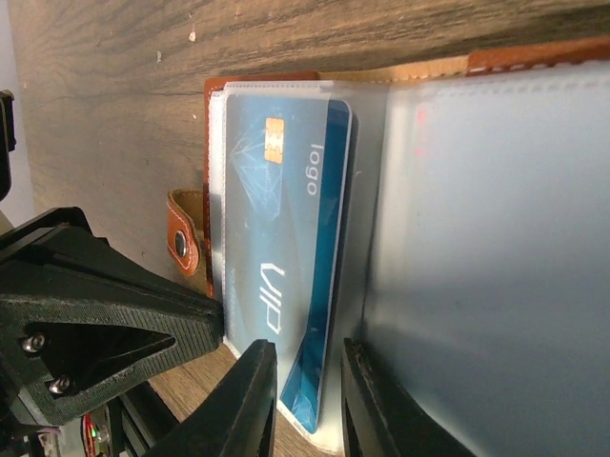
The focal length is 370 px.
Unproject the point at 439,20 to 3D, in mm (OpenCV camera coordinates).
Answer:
(27, -42, 74)

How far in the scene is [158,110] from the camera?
177 mm

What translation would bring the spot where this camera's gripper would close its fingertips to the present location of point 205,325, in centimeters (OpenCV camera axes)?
(-3.6, 0.0, 3.6)

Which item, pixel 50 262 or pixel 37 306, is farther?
pixel 50 262

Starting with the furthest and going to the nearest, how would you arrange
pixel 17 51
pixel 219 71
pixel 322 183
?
1. pixel 17 51
2. pixel 219 71
3. pixel 322 183

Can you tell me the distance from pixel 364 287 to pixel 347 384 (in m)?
0.02

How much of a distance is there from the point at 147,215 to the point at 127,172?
0.04 meters

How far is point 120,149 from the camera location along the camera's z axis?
224mm

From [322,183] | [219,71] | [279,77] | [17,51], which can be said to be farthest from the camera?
[17,51]

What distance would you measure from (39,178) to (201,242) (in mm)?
437

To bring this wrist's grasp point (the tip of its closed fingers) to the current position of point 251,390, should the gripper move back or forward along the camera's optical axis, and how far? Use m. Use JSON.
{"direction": "back", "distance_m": 0.027}

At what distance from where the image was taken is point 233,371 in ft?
0.24

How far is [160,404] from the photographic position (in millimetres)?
274

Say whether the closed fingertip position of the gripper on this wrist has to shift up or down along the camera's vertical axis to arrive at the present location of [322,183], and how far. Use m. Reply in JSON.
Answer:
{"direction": "up", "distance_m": 0.044}

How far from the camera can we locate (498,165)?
0.06m

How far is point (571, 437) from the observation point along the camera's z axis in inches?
2.44

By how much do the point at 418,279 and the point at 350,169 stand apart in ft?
0.09

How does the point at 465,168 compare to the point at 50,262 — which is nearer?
the point at 465,168

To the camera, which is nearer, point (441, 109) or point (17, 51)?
point (441, 109)

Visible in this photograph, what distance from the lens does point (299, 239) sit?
0.09 meters

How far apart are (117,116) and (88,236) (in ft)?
0.32

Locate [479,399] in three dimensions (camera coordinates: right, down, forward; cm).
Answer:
(3.4, 3.3, 7.0)

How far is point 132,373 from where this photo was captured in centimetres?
13.9

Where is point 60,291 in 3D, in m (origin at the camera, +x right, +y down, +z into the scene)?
(-0.082, 0.022, 0.125)

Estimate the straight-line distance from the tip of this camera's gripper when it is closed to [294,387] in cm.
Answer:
1.3

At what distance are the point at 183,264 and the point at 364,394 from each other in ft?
0.30

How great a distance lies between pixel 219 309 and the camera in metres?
0.14
